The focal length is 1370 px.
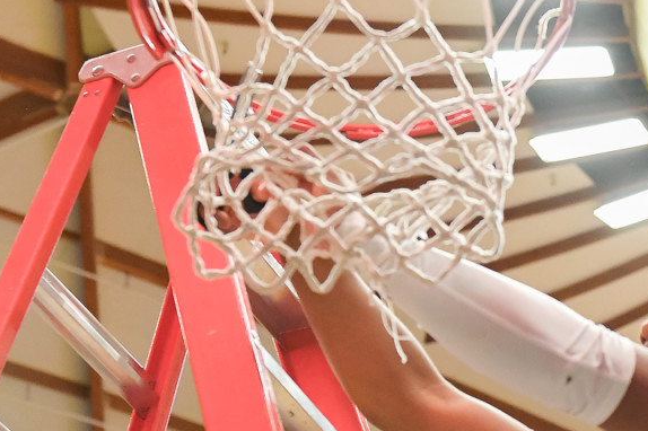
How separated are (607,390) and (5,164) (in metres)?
6.94

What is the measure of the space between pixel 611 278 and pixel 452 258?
6.64 metres

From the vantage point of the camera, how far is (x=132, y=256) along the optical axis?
8936 mm

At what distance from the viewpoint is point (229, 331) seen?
2.60m

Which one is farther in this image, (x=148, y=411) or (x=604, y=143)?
(x=604, y=143)

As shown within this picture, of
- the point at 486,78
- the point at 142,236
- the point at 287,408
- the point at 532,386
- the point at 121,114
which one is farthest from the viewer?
the point at 142,236

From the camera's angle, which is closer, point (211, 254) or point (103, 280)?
point (211, 254)

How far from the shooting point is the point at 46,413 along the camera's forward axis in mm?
9602

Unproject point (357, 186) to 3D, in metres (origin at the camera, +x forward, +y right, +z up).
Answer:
(2.34, 0.06, 0.05)

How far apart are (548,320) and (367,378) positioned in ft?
2.29

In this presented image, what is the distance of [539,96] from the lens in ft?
24.8

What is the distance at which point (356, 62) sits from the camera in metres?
2.32

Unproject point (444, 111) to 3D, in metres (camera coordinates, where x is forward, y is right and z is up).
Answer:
(2.50, 0.22, 0.19)

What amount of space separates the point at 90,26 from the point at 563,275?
3.23m

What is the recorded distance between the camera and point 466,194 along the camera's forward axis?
2346 millimetres

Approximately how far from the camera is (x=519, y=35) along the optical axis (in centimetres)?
322

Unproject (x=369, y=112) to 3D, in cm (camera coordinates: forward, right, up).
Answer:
(234, 8, 18)

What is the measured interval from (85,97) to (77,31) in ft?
15.8

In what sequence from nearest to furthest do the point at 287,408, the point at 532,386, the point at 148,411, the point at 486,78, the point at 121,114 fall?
the point at 532,386 → the point at 287,408 → the point at 148,411 → the point at 121,114 → the point at 486,78

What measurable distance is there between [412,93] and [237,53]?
482 centimetres

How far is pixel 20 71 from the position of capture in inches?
311

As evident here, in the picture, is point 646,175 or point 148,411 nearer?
point 148,411

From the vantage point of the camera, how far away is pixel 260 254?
2215 mm
